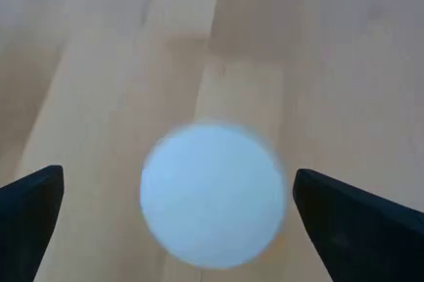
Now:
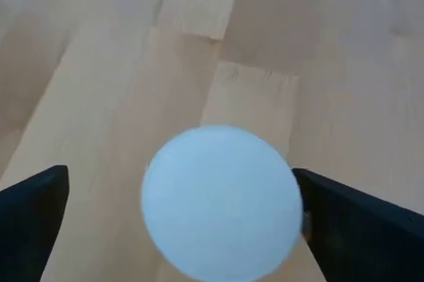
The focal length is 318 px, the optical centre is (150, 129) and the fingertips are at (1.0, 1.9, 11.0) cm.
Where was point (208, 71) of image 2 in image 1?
[197, 69]
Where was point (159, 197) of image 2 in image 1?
[156, 190]
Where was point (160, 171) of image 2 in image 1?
[157, 166]
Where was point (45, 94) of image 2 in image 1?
[44, 105]
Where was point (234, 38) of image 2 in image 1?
[220, 33]
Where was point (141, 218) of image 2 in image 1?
[141, 215]
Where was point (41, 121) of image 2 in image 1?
[42, 133]
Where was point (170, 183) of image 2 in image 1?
[167, 179]
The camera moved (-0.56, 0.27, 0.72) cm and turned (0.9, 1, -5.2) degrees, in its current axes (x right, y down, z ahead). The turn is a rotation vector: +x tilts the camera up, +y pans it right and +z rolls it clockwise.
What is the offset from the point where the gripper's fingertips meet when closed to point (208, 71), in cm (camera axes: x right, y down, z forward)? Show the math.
Same point in image 1: (197, 69)
Lens distortion: small
Corrected for the turn = (197, 69) rotated by (-0.9, -1, 5.2) degrees = (196, 79)
Disparity in x = 196 − 208 = -12 px
Pixels from centre = 196 − 150 = 46 px
Depth = (focal length × move right − pixels from centre × move ahead) ÷ disparity = (318 × (-0.56) − 46 × 0.72) ÷ (-12) = (-178.08 − 33.12) ÷ (-12) = -211.2 ÷ (-12) = 17.6 cm
Right of the camera = (x − centre x) × depth ÷ focal length = (208 − 150) × 17.6 ÷ 318 = 3.2 cm
Down from the camera = (y − centre y) × depth ÷ focal length = (71 − 129) × 17.6 ÷ 318 = -3.2 cm
Offset = (right, down, depth) − fingertips = (3.2, -3.2, 17.6) − (1.0, 1.9, 11.0) = (2.2, -5.1, 6.6) cm
Would the fingertips close on that exact spot? no
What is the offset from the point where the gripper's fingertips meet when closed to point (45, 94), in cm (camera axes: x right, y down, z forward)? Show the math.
Same point in image 1: (44, 105)
Lens distortion: small
Corrected for the turn = (44, 105) rotated by (-0.9, -1, 5.2) degrees = (40, 100)
Disparity in y = 100 − 94 = 6 px, too small to triangulate
Estimated depth ≈ 18.9 cm
Right of the camera = (x − centre x) × depth ÷ focal length = (45 − 150) × 18.9 ÷ 318 = -6.2 cm
Down from the camera = (y − centre y) × depth ÷ focal length = (94 − 129) × 18.9 ÷ 318 = -2.1 cm
Offset = (right, down, depth) − fingertips = (-6.2, -2.1, 18.9) − (1.0, 1.9, 11.0) = (-7.2, -4.0, 7.9) cm
Would the fingertips close on that exact spot? no
